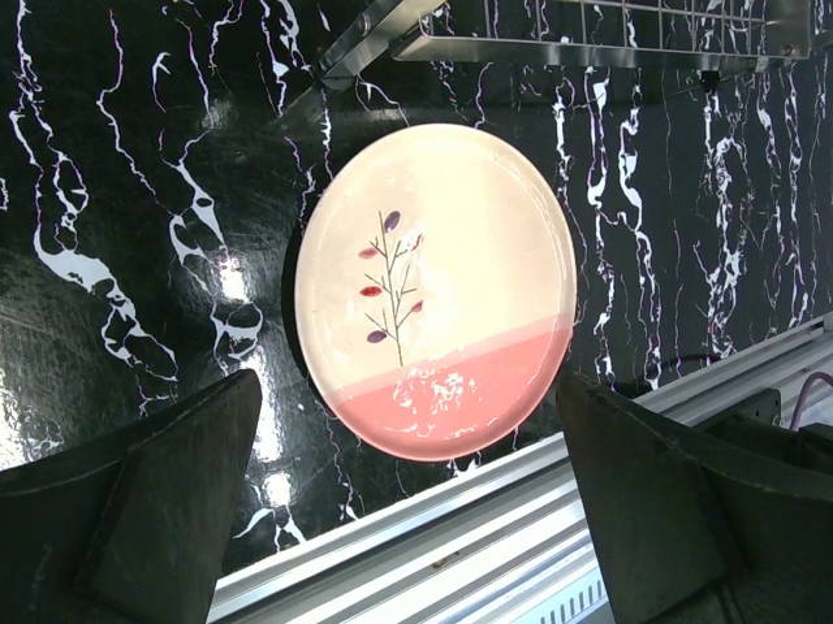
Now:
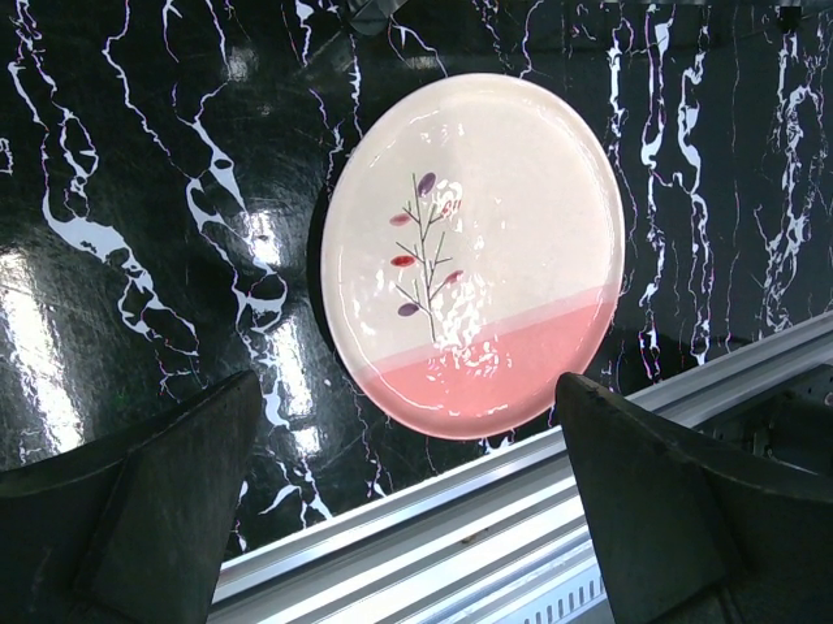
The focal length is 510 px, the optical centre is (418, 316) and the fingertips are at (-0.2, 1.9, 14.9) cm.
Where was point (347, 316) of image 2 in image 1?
[319, 343]
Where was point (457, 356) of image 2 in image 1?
[424, 381]
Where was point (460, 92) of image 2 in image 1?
[421, 140]
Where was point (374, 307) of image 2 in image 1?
[344, 334]
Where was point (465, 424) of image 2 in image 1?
[433, 446]
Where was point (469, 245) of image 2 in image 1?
[432, 276]
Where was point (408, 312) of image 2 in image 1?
[376, 339]
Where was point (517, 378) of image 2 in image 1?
[481, 402]
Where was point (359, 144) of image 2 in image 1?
[330, 185]
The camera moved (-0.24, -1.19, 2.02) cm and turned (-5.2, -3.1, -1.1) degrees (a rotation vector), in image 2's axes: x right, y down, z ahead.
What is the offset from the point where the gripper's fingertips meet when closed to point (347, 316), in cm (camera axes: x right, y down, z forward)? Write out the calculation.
Match in image 1: (319, 343)
Lens distortion: small
Without the rotation = (319, 343) rotated by (5.2, 3.1, 1.1) degrees = (347, 295)
Shift in y = 295 - 316 = -21 px
Pixels from centre = 295 - 316 = -21 px
Depth = (focal length × move down - pixels from centre × move ahead) / shift = (510 × (-1.19) - (-21) × 2.02) / (-21) = (-606.9 - (-42.42)) / (-21) = -564.48 / (-21) = 26.9 cm
Right of the camera = (x - centre x) × depth / focal length = (347 - 418) × 26.9 / 510 = -3.7 cm
Down from the camera = (y - centre y) × depth / focal length = (316 - 316) × 26.9 / 510 = 0.0 cm
Offset = (right, down, depth) - fingertips = (-3.7, 0.0, 26.9) - (-0.2, 1.9, 14.9) = (-3.5, -1.9, 12.0) cm
Between the fingers? no
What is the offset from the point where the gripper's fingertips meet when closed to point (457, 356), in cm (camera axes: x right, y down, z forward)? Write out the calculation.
Match in image 1: (424, 381)
Lens distortion: small
Without the rotation = (424, 381) rotated by (5.2, 3.1, 1.1) degrees = (451, 335)
Shift in y = 335 - 356 = -21 px
Pixels from centre = 335 - 316 = 19 px
Depth = (focal length × move down - pixels from centre × move ahead) / shift = (510 × (-1.19) - 19 × 2.02) / (-21) = (-606.9 - 38.38) / (-21) = -645.28 / (-21) = 30.7 cm
Right of the camera = (x - centre x) × depth / focal length = (457 - 418) × 30.7 / 510 = 2.3 cm
Down from the camera = (y - centre y) × depth / focal length = (356 - 316) × 30.7 / 510 = 2.4 cm
Offset = (right, down, depth) - fingertips = (2.3, 2.4, 30.7) - (-0.2, 1.9, 14.9) = (2.5, 0.5, 15.8) cm
Between the fingers? no
